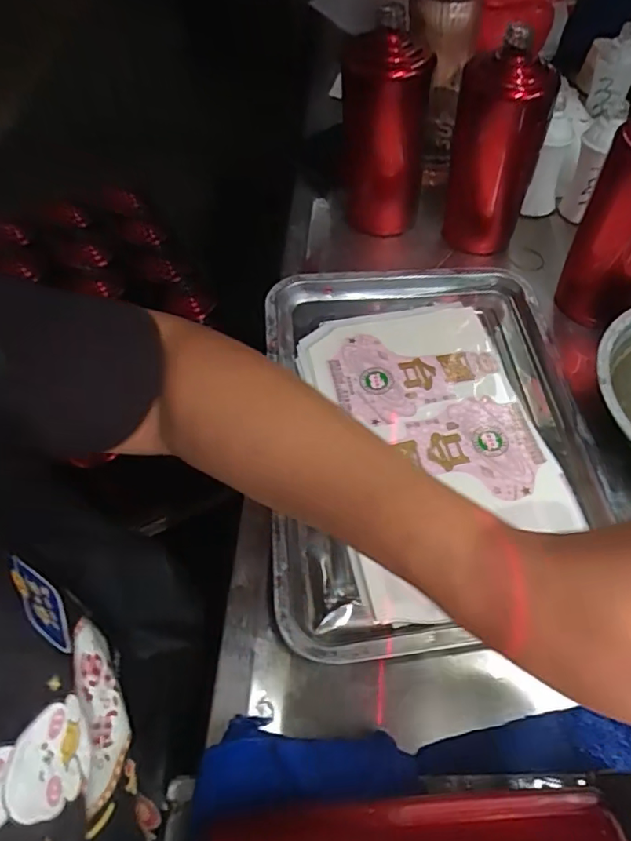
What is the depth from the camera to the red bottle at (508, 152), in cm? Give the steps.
Edges: (526, 25), (461, 251)
True size across the view ≈ 22.9 cm
Size in the image = √((526 - 461)² + (251 - 25)²) = 235 px
Focal length ≈ 530 px
Depth = focal length · true size / size in the image = 530 · 22.9 / 235 = 51.6 cm
